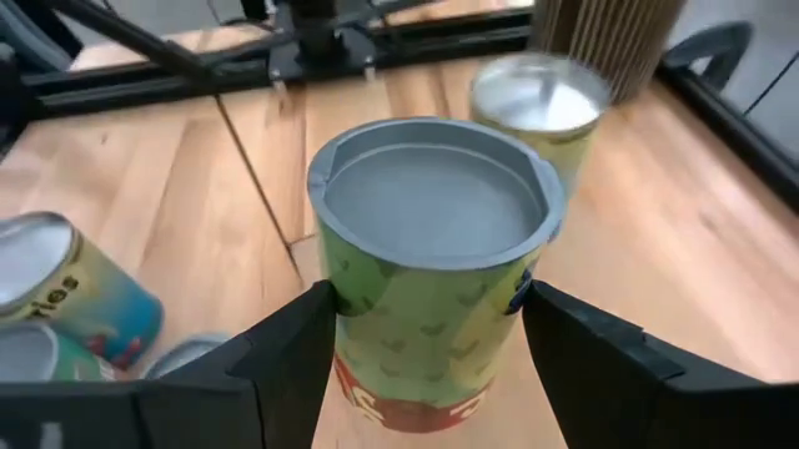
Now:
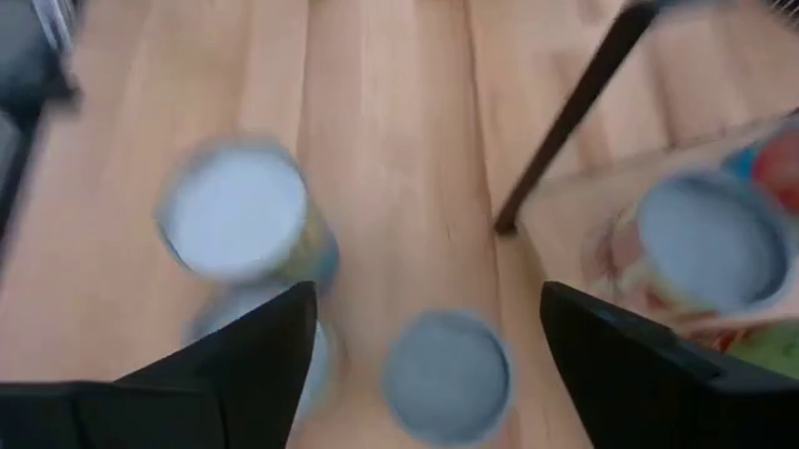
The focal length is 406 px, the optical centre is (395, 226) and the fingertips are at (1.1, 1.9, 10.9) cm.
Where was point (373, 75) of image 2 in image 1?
[222, 179]
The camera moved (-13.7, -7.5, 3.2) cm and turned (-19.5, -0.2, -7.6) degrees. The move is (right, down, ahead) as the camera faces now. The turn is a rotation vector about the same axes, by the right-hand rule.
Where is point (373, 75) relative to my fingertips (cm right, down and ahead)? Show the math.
Same point in image 1: (222, 179)
Lens distortion: small
Without the rotation = (222, 179) rotated by (19.5, 0.2, 7.6) degrees = (222, 1)
Parallax in x = 222 - 373 = -151 px
Pixels from centre = 222 - 395 = -173 px
Depth = (focal length × move right - pixels from centre × move ahead) / parallax = (406 × (-13.7) - (-173) × 3.2) / (-151) = (-5562.2 - (-553.6)) / (-151) = -5008.6 / (-151) = 33.2 cm
Right of the camera = (x - centre x) × depth / focal length = (373 - 395) × 33.2 / 406 = -1.8 cm
Down from the camera = (y - centre y) × depth / focal length = (75 - 226) × 33.2 / 406 = -12.3 cm
From the fingertips = (right, down, depth) - fingertips = (-1.8, -12.3, 33.2) - (1.1, 1.9, 10.9) = (-2.9, -14.2, 22.3) cm
Between the fingers? no
